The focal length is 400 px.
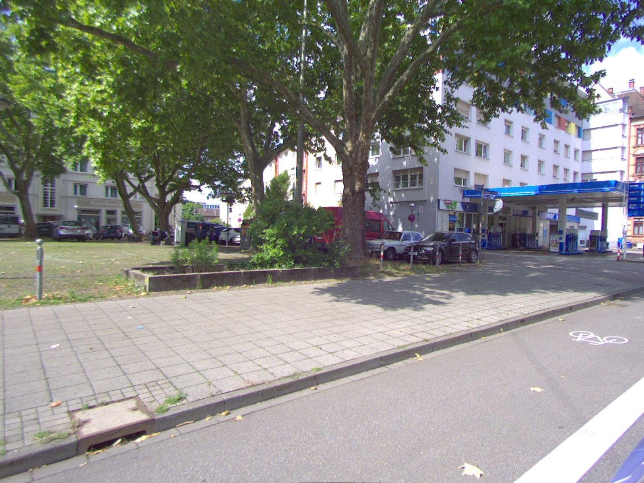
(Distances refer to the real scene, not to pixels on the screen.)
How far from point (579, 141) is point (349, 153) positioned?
47.2 metres

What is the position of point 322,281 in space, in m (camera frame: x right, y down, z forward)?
(0.03, 0.98, 10.19)

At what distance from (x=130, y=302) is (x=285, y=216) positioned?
5466 mm

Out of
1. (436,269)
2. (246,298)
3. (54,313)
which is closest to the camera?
(54,313)

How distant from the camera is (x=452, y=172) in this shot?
1267 inches

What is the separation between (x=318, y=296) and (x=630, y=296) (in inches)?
341

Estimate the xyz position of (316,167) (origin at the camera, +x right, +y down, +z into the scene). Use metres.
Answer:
(-0.56, -8.19, 45.72)

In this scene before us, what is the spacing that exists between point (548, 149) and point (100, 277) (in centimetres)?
4711

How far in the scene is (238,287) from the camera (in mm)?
8906

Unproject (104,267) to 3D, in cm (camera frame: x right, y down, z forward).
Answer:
(-609, 70, 1148)

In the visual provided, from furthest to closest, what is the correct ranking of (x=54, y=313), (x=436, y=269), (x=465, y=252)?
(x=465, y=252), (x=436, y=269), (x=54, y=313)

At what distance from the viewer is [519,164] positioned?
39.4 meters

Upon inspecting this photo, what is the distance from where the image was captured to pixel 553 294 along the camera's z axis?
9.66m

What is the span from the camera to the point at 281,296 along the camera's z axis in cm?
799

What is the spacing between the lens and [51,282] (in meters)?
8.52

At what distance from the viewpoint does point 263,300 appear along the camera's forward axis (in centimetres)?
761

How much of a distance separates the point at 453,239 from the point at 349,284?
891cm

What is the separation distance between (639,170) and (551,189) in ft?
97.7

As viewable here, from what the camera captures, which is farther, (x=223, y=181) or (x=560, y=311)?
(x=223, y=181)

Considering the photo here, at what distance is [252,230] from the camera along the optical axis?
10.9 metres

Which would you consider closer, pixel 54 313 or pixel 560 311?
pixel 54 313

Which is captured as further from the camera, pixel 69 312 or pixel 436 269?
pixel 436 269

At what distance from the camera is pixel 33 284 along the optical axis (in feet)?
26.7
